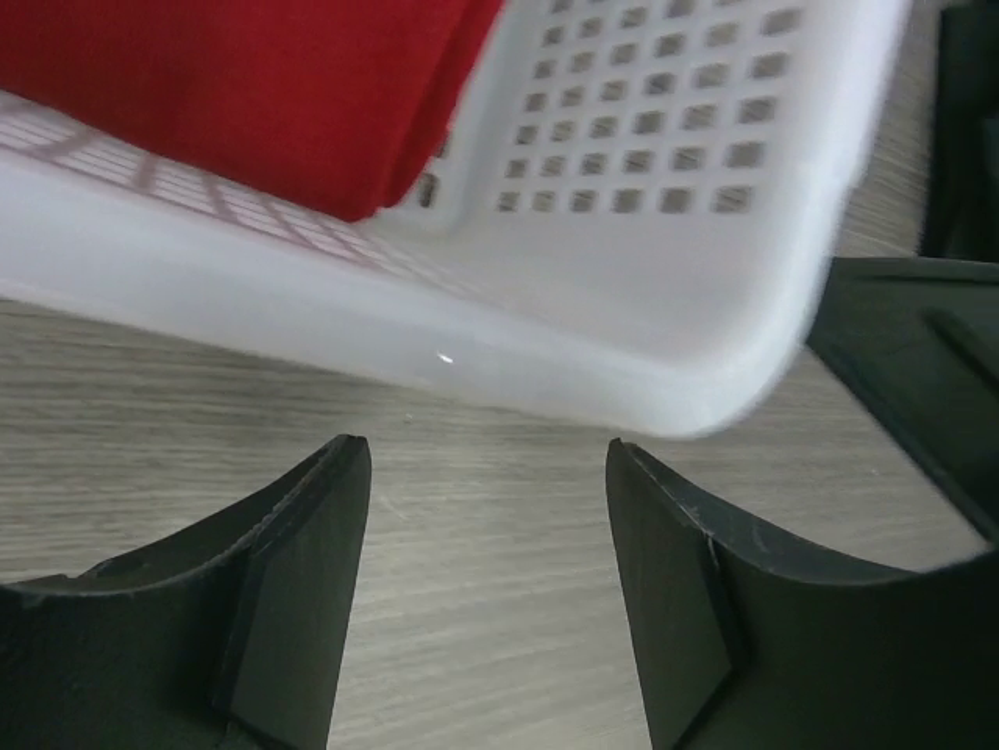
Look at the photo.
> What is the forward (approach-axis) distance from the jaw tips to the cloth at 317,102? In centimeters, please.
roughly 8.7 cm
